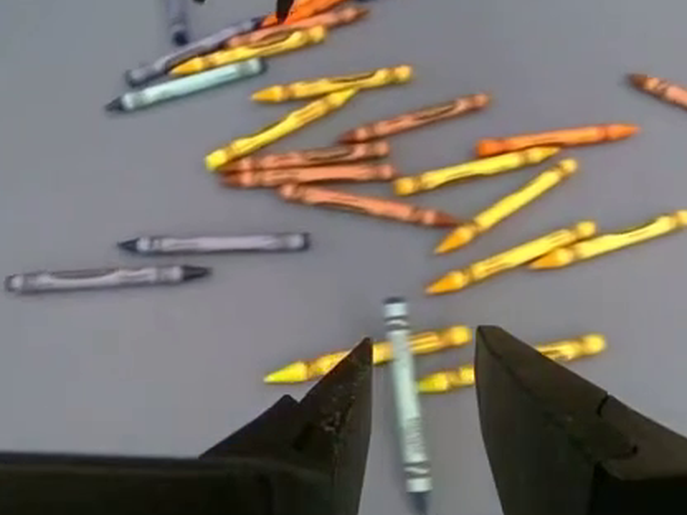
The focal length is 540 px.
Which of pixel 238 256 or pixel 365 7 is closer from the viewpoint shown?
pixel 238 256

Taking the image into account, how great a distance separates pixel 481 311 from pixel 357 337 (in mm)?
60

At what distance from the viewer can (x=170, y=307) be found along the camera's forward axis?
0.250 metres

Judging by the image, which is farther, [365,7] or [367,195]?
[365,7]

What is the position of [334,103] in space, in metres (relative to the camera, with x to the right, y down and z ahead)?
(-0.005, -0.086, 0.298)

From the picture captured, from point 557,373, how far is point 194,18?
0.325 m

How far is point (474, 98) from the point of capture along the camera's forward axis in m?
0.300

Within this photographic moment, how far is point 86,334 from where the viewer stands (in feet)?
0.802

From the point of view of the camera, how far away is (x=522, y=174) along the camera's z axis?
284mm

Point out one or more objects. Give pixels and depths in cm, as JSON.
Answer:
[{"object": "pale blue-green crayon", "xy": [402, 392], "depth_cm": 22.5}]

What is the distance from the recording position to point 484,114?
302mm

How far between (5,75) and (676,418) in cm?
39.2

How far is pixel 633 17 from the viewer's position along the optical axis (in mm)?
339

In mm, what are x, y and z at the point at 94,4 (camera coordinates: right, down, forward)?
(-154, -158, 336)

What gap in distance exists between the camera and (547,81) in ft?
1.030

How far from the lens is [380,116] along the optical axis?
30.1 centimetres

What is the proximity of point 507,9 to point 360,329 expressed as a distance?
236mm

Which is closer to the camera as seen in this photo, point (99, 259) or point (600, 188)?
point (99, 259)
